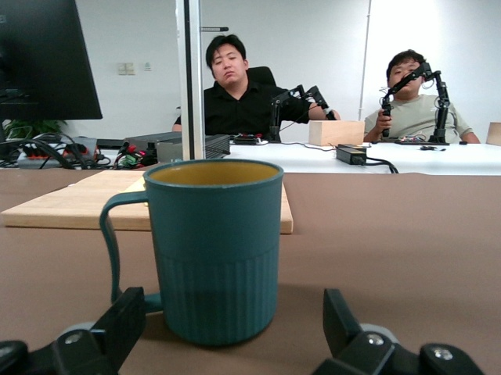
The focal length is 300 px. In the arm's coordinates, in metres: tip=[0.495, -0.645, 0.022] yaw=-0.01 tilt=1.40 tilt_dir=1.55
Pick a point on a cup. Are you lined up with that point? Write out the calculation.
Cup: at (215, 249)
Where the gripper would land if lowered vertically: (233, 305)
Gap right in the image ~ -0.009 m
Gap up in the image ~ -0.001 m
Image right, in the arm's axes = (cos(yaw), sin(yaw)) = (cos(-0.01), sin(-0.01)) = (1.000, -0.010)
Image up, in the arm's axes = (-sin(yaw), cos(yaw)) = (0.010, 1.000)
Move = gap right * image right + gap up * image up = -0.009 * (1.000, -0.010) + (-0.001) * (0.010, 1.000) = (-0.009, -0.001) m
New position = tip + move = (0.495, -0.645) + (-0.009, -0.001) = (0.486, -0.646) m
Distance to move = sqrt((-0.009)**2 + (-0.001)**2) = 0.009 m
Lined up (within 0.02 m)? 0.009 < 0.02, so yes
